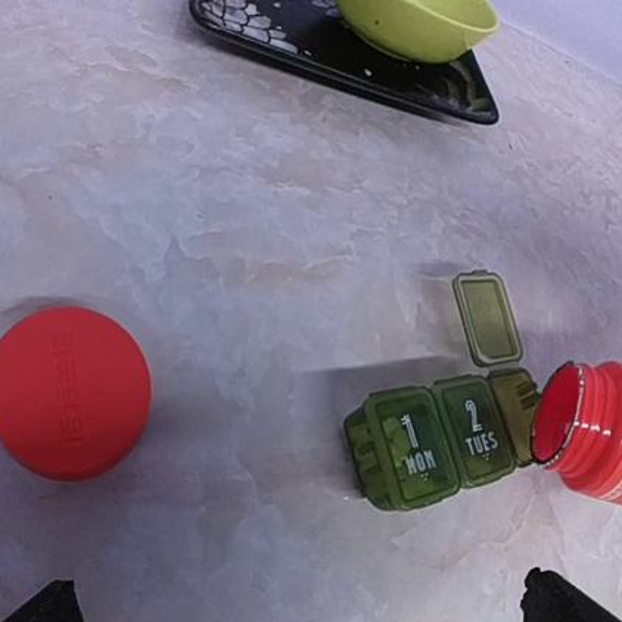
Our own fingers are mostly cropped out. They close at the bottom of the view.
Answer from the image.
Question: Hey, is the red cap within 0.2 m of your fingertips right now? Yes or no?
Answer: Yes

